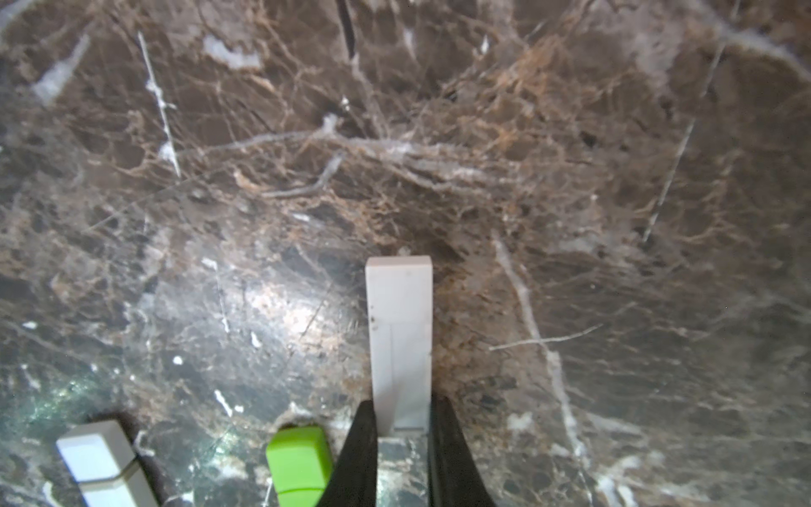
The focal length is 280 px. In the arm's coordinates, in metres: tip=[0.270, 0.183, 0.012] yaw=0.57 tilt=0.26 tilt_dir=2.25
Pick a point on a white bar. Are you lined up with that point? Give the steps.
White bar: at (398, 277)
Spot straight below the gripper: (405, 413)
Gap right in the image ≈ -0.002 m
Gap up in the image ≈ 0.047 m
Image right, in the arm's axes = (cos(yaw), sin(yaw)) = (cos(0.57), sin(0.57)) = (0.842, 0.540)
Image up, in the arm's axes = (-sin(yaw), cos(yaw)) = (-0.540, 0.842)
Move = gap right × image right + gap up × image up = -0.002 × (0.842, 0.540) + 0.047 × (-0.540, 0.842) = (-0.027, 0.038) m
Target = tip + move = (0.270, 0.183) + (-0.027, 0.038) = (0.243, 0.221) m
Length of the move = √((-0.027)² + 0.038²) = 0.047 m
Lined up (within 0.02 m)? 0.047 ≥ 0.02, so no
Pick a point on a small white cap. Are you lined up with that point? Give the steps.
Small white cap: at (94, 448)
Spot straight below the gripper: (405, 413)
Gap right in the image ≈ -0.108 m
Gap up in the image ≈ -0.014 m
Image right, in the arm's axes = (cos(yaw), sin(yaw)) = (cos(0.57), sin(0.57)) = (0.842, 0.540)
Image up, in the arm's axes = (-sin(yaw), cos(yaw)) = (-0.540, 0.842)
Move = gap right × image right + gap up × image up = -0.108 × (0.842, 0.540) + (-0.014) × (-0.540, 0.842) = (-0.083, -0.070) m
Target = tip + move = (0.270, 0.183) + (-0.083, -0.070) = (0.187, 0.113) m
Length of the move = √((-0.083)² + (-0.070)²) = 0.109 m
Lined up (within 0.02 m)? 0.109 ≥ 0.02, so no
